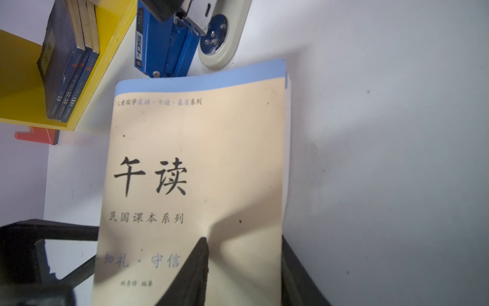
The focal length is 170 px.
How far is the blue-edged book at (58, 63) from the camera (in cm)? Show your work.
True size ≈ 18.3 cm
Opposite edges: (46, 113), (71, 17)
Size in pixels = √((71 − 46)² + (113 − 17)²) = 99 px
Distance = focal length × true size / size in pixels = 170 × 18.3 / 99 = 31.4 cm
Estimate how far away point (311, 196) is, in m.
0.084
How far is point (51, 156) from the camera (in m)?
0.432
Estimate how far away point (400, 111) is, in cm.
6.5
